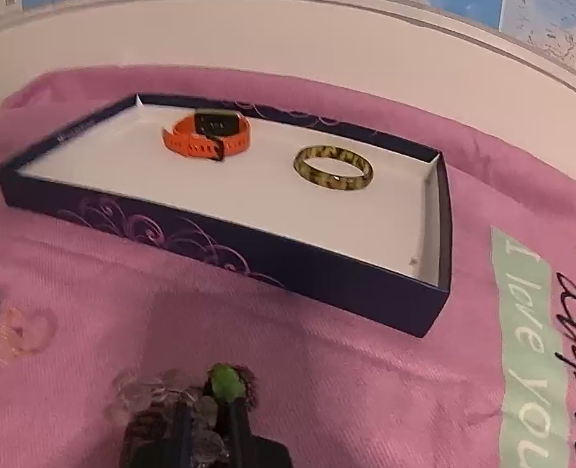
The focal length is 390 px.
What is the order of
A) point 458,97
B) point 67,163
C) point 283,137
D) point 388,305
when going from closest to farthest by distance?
point 388,305 → point 67,163 → point 283,137 → point 458,97

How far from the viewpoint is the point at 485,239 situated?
0.259 m

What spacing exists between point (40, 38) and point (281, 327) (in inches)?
23.05

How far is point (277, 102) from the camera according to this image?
401 mm

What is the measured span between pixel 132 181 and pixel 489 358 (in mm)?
256

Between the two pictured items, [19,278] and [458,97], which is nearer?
[19,278]

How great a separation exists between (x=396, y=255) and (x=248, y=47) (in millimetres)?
303

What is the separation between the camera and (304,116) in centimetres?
32.9

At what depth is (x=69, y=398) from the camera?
0.404 feet

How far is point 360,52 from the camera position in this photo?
370mm

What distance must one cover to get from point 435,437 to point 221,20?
0.437 metres

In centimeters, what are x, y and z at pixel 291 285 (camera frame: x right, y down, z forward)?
(0.2, 2.5, 18.6)

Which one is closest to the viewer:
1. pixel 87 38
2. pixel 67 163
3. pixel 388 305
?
pixel 388 305

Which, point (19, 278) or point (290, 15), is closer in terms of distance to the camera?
point (19, 278)

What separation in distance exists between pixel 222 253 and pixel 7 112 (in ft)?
1.616

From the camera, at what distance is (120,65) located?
453 mm

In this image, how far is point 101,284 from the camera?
17.7cm

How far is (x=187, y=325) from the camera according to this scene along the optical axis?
0.163 m

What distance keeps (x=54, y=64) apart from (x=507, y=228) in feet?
2.016

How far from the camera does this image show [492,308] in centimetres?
20.3

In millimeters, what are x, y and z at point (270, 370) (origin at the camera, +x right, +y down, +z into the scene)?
(-6, 56, 151)

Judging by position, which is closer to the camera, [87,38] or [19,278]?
[19,278]

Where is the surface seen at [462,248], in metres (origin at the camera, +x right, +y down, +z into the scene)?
(0.122, 0.004, 0.248)
